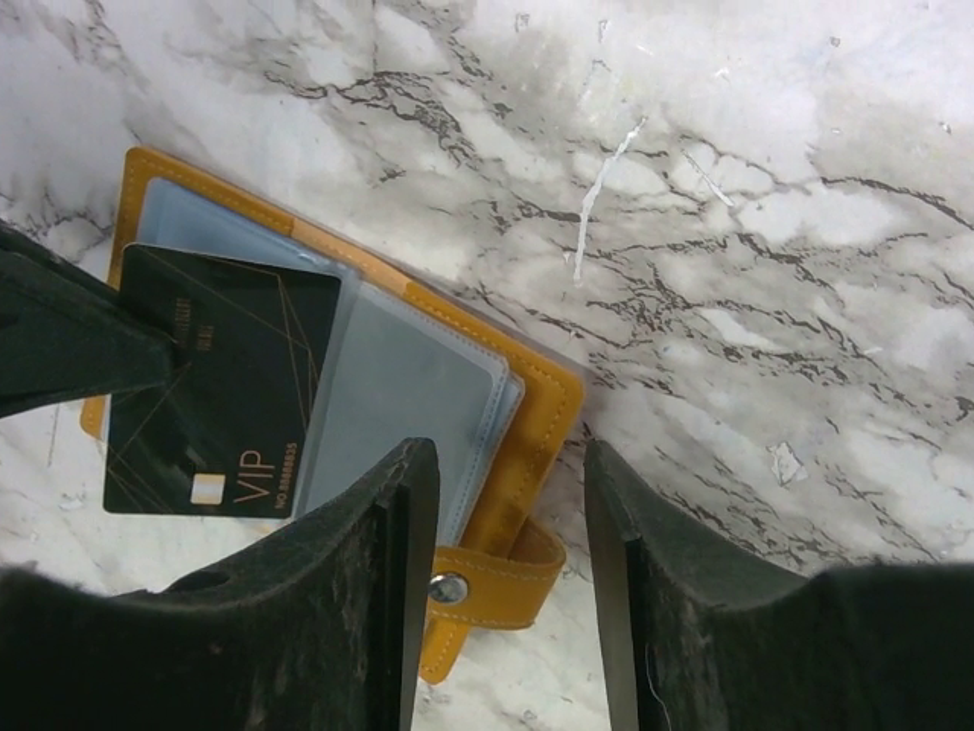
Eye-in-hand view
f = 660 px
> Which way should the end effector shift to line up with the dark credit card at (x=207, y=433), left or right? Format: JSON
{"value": "left"}
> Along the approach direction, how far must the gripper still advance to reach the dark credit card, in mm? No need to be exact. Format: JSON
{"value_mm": 26}
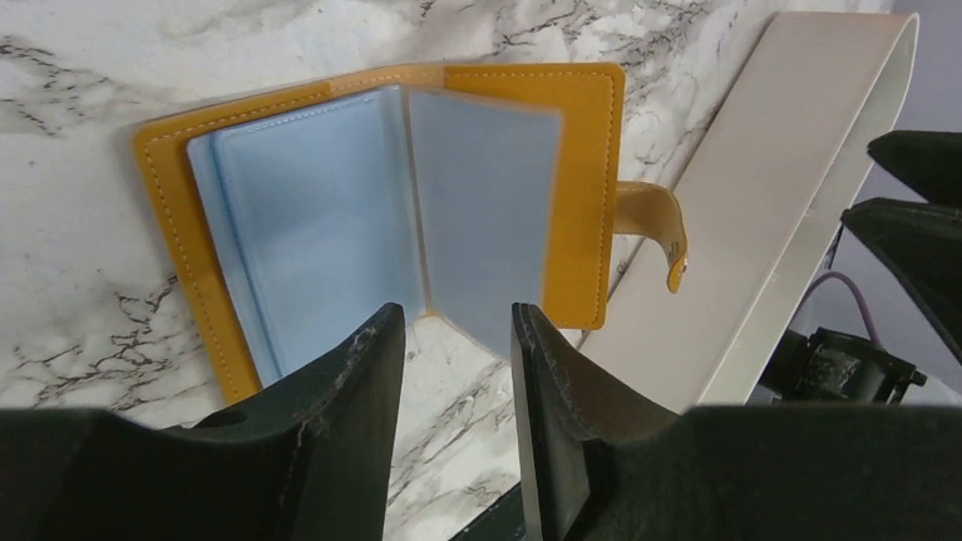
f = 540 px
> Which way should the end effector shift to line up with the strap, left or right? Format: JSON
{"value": "right"}
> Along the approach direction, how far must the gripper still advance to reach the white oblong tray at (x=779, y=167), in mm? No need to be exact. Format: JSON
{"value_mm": 157}
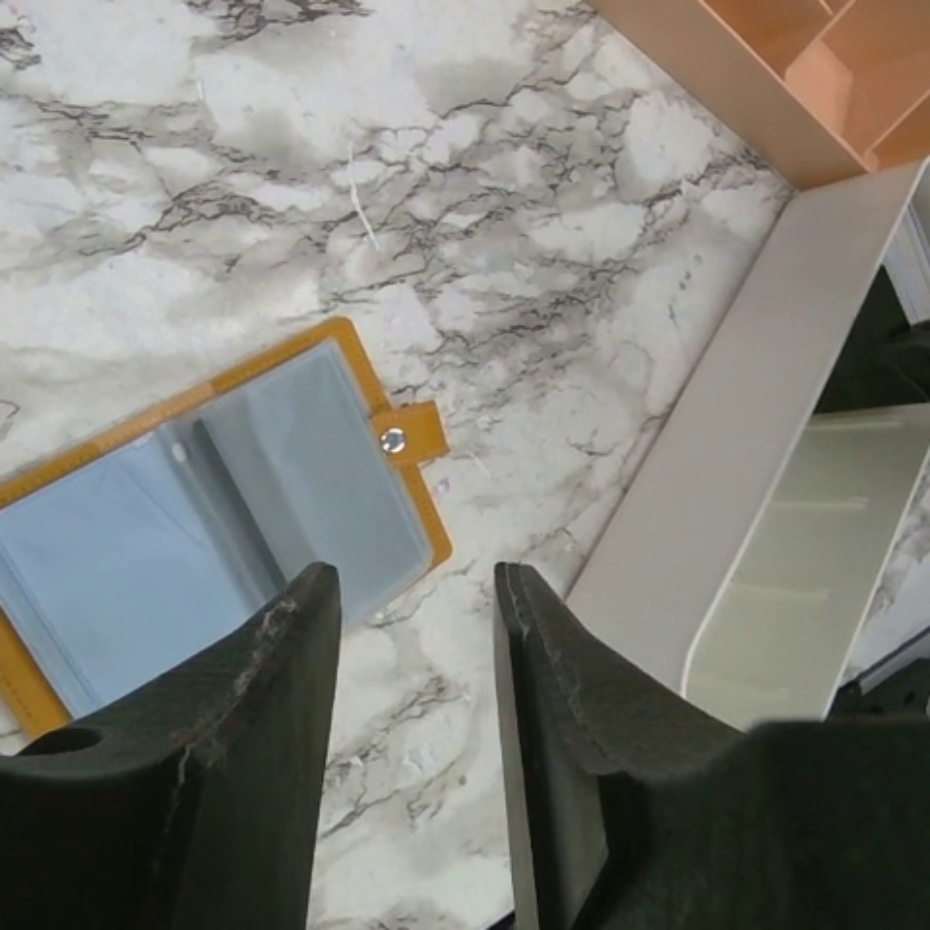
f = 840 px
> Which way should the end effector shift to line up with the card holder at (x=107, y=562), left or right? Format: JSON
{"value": "left"}
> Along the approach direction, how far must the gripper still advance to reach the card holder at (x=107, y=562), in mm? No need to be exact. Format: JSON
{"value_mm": 62}
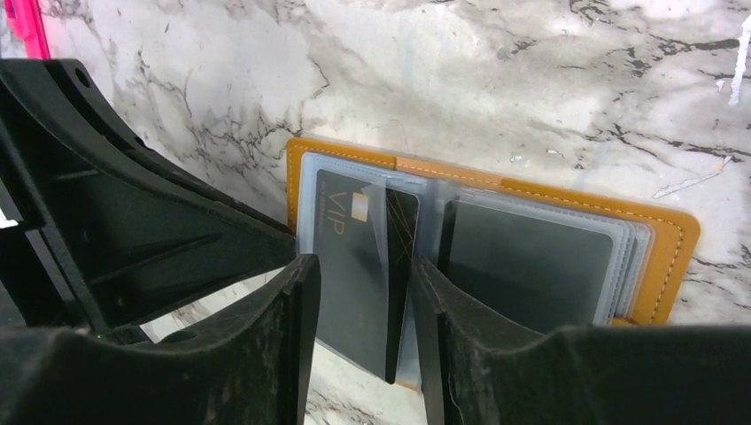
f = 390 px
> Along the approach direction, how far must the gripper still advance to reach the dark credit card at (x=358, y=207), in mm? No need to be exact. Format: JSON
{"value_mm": 25}
